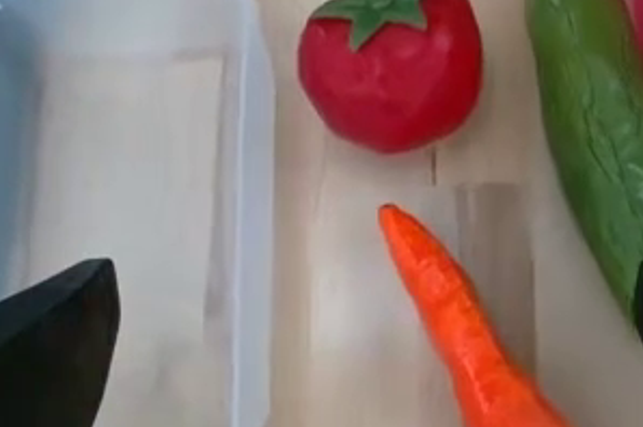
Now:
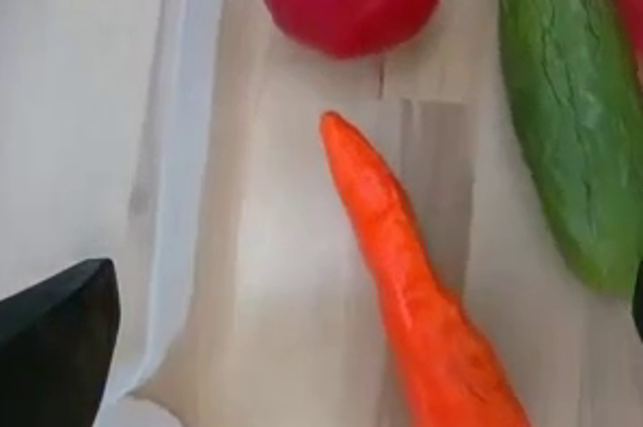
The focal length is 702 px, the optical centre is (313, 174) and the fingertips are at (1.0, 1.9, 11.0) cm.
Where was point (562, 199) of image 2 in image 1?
[624, 274]
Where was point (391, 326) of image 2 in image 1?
[467, 412]
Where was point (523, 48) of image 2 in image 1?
[567, 129]
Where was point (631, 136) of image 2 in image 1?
out of view
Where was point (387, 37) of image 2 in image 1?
[434, 132]
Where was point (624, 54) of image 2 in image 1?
out of view
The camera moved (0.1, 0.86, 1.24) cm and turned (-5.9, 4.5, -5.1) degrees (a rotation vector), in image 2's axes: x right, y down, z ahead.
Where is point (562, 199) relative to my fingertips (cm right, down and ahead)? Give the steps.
In image 1: (624, 274)
Lens distortion: small
Corrected for the turn = (624, 274) rotated by (5.9, -4.5, 5.1) degrees = (551, 223)
Shift in y = 223 - 199 = 24 px
Pixels from centre = 223 - 174 = 49 px
Depth = (focal length * move down - pixels from centre * move ahead) / shift = (702 * 0.86 - 49 * 1.24) / 24 = (603.72 - 60.76) / 24 = 542.96 / 24 = 22.6 cm
Right of the camera = (x - centre x) * depth / focal length = (562 - 313) * 22.6 / 702 = 8.0 cm
Down from the camera = (y - centre y) * depth / focal length = (199 - 174) * 22.6 / 702 = 0.8 cm
Offset = (right, down, depth) - fingertips = (8.0, 0.8, 22.6) - (1.0, 1.9, 11.0) = (7.0, -1.1, 11.6) cm
Between the fingers? no
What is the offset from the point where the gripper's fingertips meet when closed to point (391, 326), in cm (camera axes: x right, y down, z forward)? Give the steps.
In image 1: (467, 412)
Lens distortion: small, but there's too little parallax to triangulate reliably
Depth by eye: about 23.9 cm
Right of the camera = (x - centre x) * depth / focal length = (391 - 313) * 23.9 / 702 = 2.7 cm
Down from the camera = (y - centre y) * depth / focal length = (326 - 174) * 23.9 / 702 = 5.2 cm
Offset = (right, down, depth) - fingertips = (2.7, 5.2, 23.9) - (1.0, 1.9, 11.0) = (1.7, 3.3, 12.9) cm
Between the fingers? no
